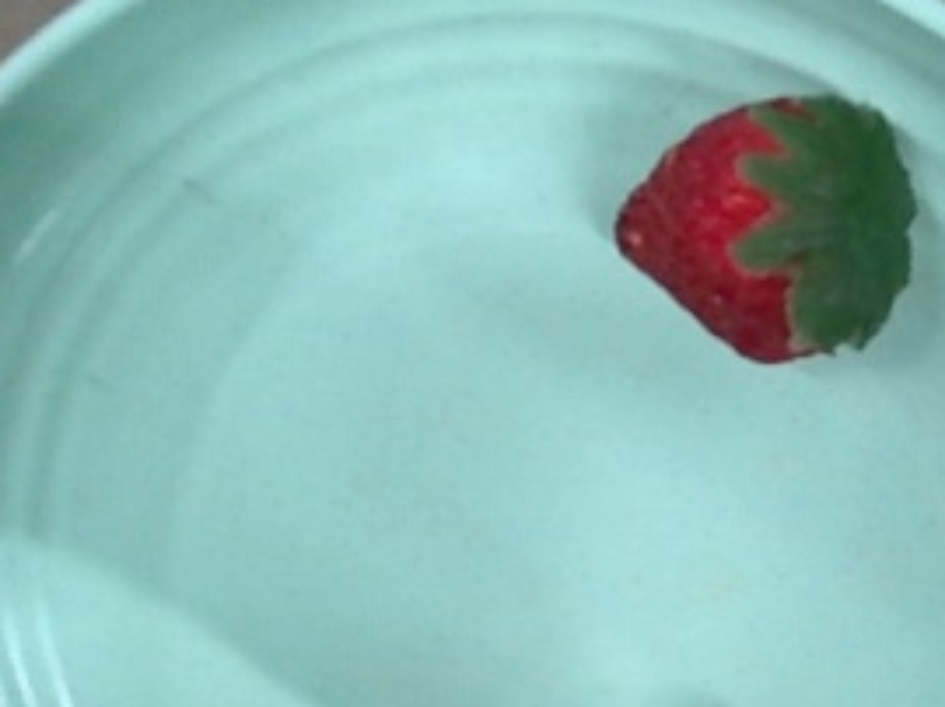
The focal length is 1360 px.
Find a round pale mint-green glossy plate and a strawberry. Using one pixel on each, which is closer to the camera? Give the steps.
Round pale mint-green glossy plate: at (281, 498), depth ≈ 19.1 cm
Strawberry: at (771, 218), depth ≈ 14.7 cm
Depths: 14.7 < 19.1
Closer: strawberry
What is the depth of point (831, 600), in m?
0.19
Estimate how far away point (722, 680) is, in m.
0.19
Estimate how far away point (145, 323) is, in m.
0.18
